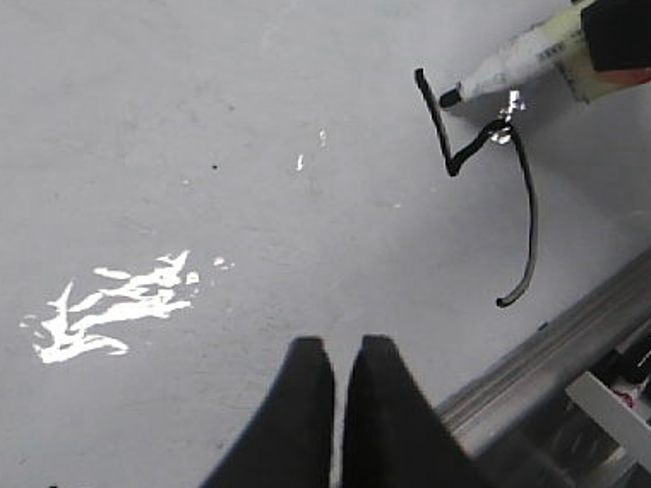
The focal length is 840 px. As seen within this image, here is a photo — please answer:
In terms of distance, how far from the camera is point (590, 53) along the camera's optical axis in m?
0.254

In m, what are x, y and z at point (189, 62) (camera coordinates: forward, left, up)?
(0.219, 0.036, 0.048)

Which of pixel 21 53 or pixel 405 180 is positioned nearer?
pixel 21 53

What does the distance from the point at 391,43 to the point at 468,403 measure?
11.2 centimetres

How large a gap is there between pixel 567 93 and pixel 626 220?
54 mm

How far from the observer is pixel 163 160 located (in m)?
0.216

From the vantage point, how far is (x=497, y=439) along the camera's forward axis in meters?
0.261

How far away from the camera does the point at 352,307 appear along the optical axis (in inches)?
9.66

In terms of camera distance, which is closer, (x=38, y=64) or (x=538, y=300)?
(x=38, y=64)

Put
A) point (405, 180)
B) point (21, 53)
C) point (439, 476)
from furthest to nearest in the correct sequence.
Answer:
point (405, 180) > point (21, 53) > point (439, 476)

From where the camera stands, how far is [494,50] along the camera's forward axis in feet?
0.906

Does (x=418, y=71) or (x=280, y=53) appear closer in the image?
(x=280, y=53)

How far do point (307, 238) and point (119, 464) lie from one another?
7.5 centimetres

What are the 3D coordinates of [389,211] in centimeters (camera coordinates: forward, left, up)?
(25.5, -1.9, 1.0)

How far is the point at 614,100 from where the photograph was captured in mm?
313

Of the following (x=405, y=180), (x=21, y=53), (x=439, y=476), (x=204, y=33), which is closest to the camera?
(x=439, y=476)

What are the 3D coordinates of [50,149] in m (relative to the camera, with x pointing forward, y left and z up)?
(0.201, 0.065, 0.022)

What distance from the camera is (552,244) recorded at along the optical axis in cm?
29.1

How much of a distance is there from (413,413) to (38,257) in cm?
13.2

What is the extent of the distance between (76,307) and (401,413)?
0.426ft

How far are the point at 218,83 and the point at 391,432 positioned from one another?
0.504 feet

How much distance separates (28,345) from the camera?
0.197 m

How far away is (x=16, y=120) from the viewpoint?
197 mm
